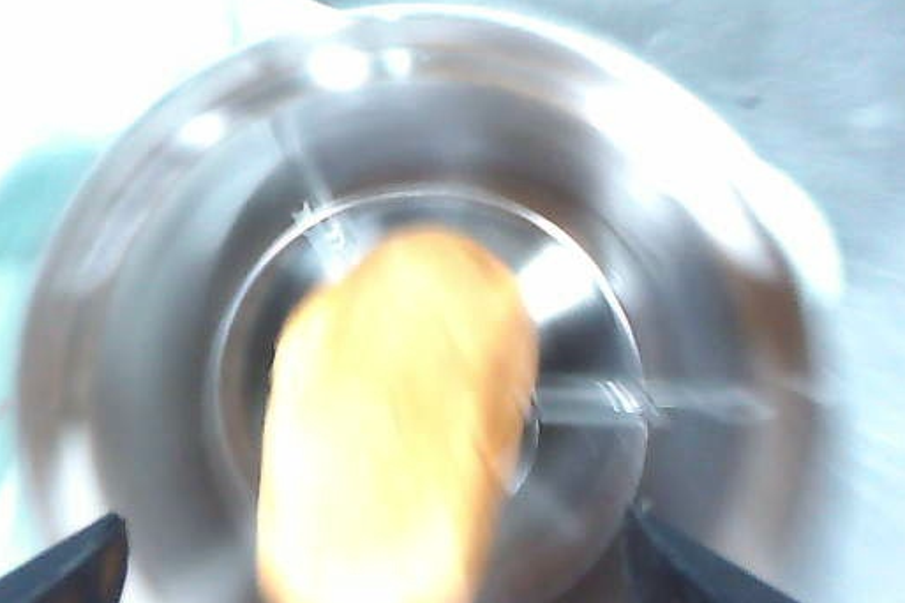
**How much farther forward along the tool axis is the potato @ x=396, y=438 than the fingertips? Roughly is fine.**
3 cm.

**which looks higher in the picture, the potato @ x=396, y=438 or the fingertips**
The potato @ x=396, y=438.

